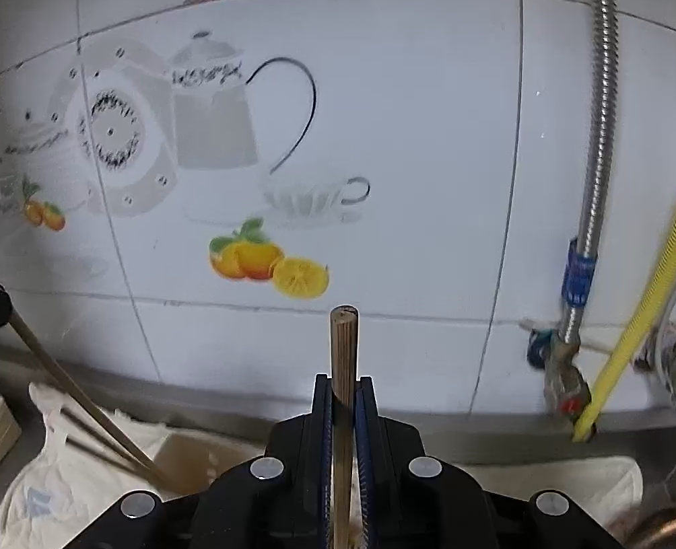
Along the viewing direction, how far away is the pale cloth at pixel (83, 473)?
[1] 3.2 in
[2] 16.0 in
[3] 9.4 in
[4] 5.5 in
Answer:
2
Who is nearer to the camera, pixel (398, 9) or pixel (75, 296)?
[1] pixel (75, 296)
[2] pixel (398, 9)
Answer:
2
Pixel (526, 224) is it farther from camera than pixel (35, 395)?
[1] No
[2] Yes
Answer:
1
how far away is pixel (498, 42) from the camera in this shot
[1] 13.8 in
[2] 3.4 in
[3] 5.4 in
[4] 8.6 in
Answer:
4
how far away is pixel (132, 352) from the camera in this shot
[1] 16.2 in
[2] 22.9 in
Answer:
1
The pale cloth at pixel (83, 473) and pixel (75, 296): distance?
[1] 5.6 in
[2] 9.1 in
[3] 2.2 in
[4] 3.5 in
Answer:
2
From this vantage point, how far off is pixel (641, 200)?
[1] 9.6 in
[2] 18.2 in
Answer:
1
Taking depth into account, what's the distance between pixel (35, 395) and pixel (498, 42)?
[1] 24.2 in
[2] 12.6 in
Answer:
1
